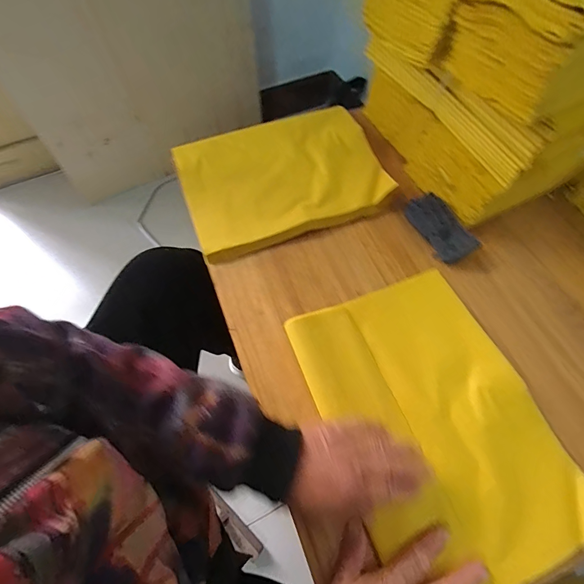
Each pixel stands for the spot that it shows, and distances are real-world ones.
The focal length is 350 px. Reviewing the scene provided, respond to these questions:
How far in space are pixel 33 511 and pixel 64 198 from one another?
1157mm

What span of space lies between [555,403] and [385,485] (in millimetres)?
248

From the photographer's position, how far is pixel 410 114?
20.63 inches

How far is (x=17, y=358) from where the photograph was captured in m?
0.228

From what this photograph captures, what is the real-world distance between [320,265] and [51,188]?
1.016 meters

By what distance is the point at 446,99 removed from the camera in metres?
0.472

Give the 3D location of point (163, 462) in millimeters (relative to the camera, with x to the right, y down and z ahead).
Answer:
(-103, 136, 281)

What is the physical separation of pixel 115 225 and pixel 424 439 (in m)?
1.066

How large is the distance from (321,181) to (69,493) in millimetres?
461

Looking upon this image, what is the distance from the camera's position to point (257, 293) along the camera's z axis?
18.18 inches

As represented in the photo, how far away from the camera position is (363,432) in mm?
332

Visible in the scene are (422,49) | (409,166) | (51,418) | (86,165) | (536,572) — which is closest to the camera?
(51,418)

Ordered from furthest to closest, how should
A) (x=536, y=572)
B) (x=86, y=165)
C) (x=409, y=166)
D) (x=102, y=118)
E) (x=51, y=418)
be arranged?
1. (x=86, y=165)
2. (x=102, y=118)
3. (x=409, y=166)
4. (x=536, y=572)
5. (x=51, y=418)

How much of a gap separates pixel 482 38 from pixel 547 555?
0.517 meters

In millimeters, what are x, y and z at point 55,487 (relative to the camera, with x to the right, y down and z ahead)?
(-126, 105, 188)

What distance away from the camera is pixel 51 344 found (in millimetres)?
249

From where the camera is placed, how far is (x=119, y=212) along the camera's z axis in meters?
1.087

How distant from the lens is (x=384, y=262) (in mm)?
485

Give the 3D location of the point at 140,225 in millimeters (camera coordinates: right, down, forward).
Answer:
(-475, -207, 1100)

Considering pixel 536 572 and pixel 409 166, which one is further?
pixel 409 166

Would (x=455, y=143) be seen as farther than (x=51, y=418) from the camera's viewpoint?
Yes

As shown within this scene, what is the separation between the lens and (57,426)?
0.230 metres

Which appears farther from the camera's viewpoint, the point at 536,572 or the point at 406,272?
the point at 406,272
